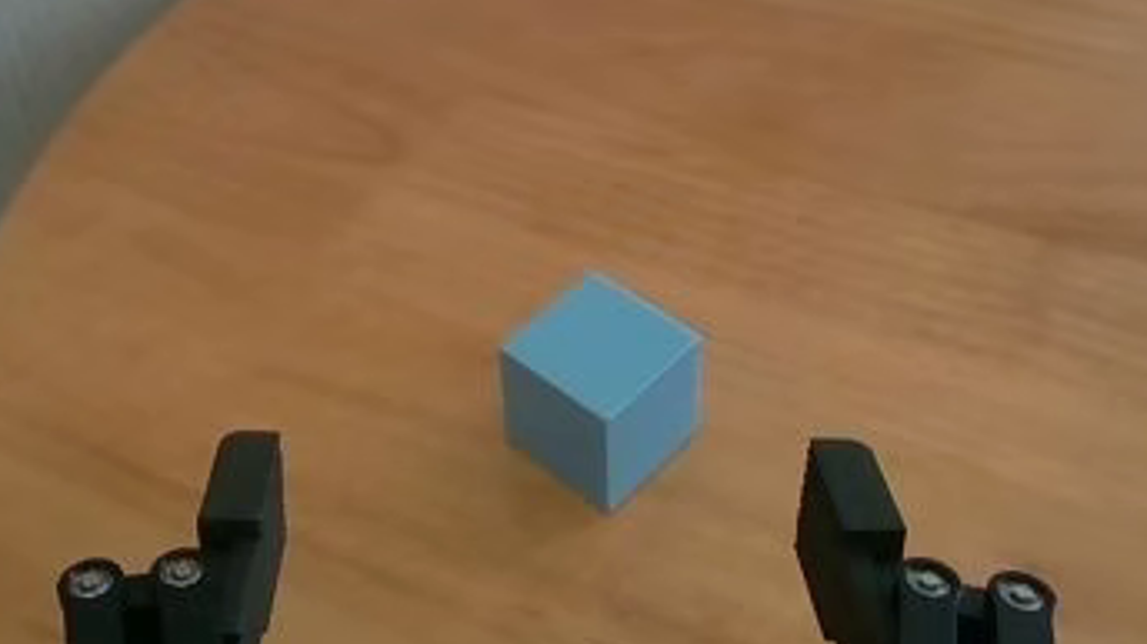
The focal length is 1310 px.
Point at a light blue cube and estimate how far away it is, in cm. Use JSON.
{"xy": [598, 372], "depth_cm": 26.2}
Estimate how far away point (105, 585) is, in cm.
14.2
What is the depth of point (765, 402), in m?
0.291
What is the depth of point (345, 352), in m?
0.313
